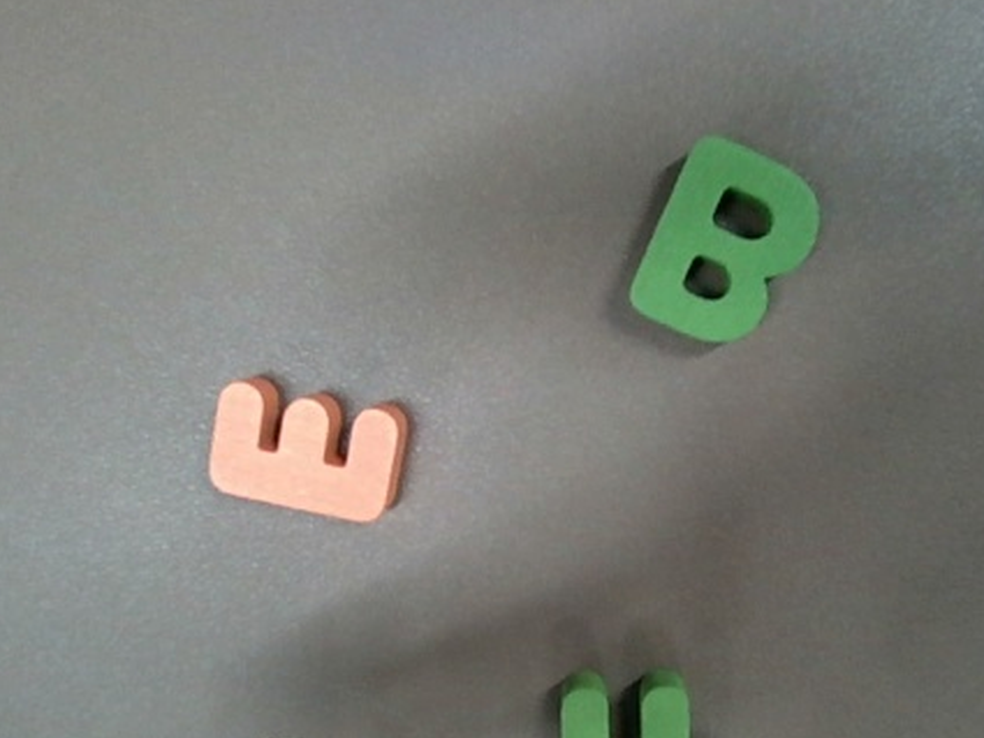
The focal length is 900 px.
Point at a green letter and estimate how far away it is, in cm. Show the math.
Location: (725, 176)
Opposite edges: (690, 334), (768, 161)
Size in pixels = sqrt((768 - 690)^2 + (334 - 161)^2) = 190 px
Real size ≈ 3.1 cm
Distance from the camera = focal length * real size / size in pixels = 900 * 3.1 / 190 = 14.7 cm
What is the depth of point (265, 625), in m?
0.166
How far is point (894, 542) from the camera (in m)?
0.163
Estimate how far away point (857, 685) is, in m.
0.168
